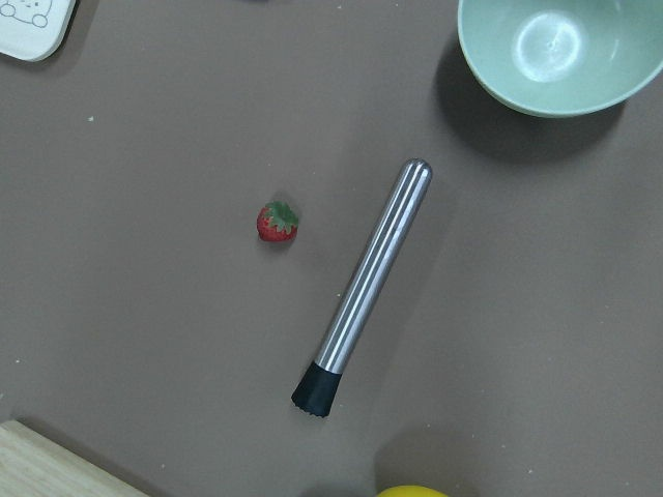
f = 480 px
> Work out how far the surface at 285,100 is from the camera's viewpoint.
0.397 meters
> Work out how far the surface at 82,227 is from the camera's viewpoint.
0.439 meters
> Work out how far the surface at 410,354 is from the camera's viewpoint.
0.367 meters
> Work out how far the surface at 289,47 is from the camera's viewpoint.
0.398 meters
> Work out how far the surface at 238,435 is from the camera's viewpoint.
0.398 meters
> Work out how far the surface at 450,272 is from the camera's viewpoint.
0.362 meters
